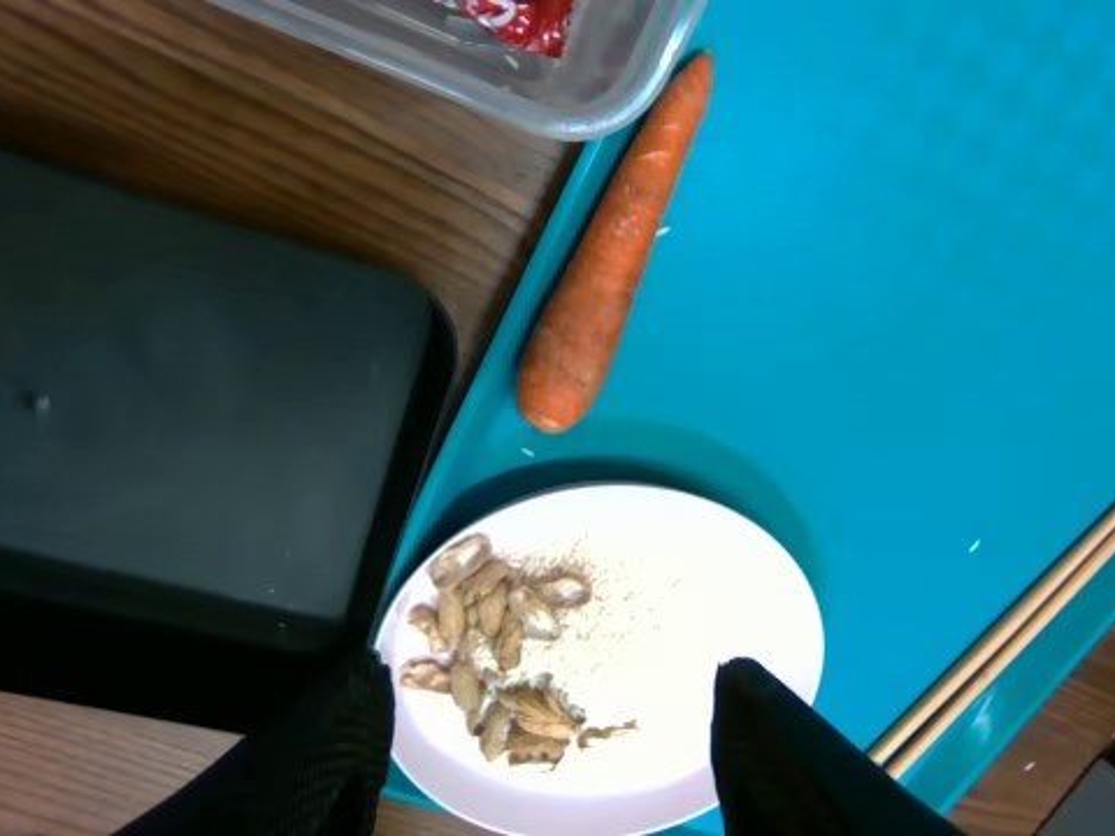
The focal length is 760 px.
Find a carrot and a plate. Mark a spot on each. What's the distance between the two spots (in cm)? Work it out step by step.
Carrot: pixel (581, 326), depth ≈ 24.4 cm
Plate: pixel (705, 600), depth ≈ 31.1 cm
Gap across the image ≈ 11.7 cm
Depth gap = 31.1 − 24.4 = 6.7 cm
Distance = √(gap across the image² + depth gap²) = √(11.7² + 6.7²) = 13.5 cm
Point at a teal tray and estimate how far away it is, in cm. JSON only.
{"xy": [962, 323], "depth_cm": 28.2}
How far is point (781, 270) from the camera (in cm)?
26.7
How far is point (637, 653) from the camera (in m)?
0.312
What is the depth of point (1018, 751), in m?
0.381
